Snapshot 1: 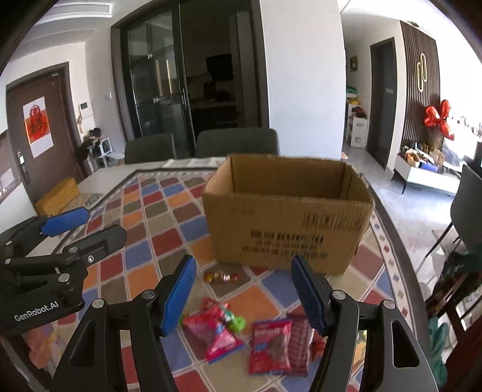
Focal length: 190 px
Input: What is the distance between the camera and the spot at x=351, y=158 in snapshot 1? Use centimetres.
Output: approximately 256.6cm
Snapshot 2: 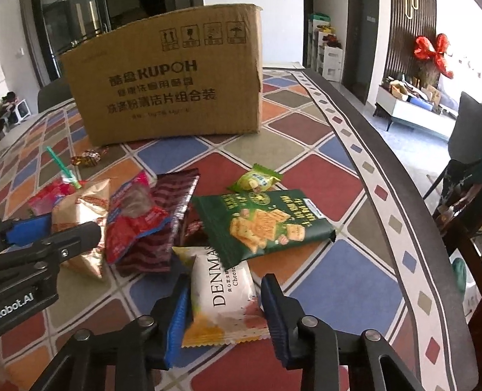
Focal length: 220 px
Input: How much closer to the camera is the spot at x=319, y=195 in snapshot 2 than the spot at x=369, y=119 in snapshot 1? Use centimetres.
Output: 231.1cm
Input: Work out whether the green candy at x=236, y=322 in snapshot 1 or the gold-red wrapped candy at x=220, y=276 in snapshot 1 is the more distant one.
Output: the gold-red wrapped candy
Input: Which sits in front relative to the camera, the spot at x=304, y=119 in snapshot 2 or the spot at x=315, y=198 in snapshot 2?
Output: the spot at x=315, y=198 in snapshot 2
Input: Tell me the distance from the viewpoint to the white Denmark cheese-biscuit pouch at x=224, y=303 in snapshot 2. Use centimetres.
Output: approximately 9.1cm
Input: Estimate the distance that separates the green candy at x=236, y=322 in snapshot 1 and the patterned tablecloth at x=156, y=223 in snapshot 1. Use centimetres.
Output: approximately 32.8cm
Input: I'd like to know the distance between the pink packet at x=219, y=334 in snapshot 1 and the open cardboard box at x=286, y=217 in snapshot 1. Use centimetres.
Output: approximately 17.5cm
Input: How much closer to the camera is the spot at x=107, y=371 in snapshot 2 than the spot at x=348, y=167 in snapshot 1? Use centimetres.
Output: 21.1cm
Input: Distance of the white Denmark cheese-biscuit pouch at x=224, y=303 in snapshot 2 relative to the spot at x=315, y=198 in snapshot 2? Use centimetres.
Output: approximately 12.3cm
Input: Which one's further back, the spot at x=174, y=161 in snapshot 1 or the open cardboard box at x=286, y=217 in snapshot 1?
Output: the spot at x=174, y=161 in snapshot 1
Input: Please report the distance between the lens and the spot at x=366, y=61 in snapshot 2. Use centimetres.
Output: approximately 222.4cm
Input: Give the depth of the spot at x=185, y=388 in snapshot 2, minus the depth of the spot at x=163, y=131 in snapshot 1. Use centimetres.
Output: -160.3cm
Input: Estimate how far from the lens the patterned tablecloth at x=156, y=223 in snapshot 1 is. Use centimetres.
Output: approximately 43.8cm
